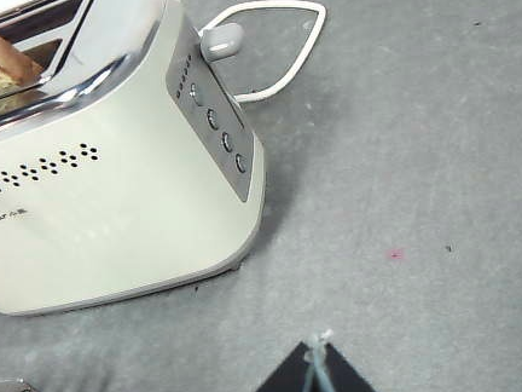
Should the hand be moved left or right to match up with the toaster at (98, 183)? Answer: left
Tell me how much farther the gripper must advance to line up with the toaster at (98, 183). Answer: 199 mm
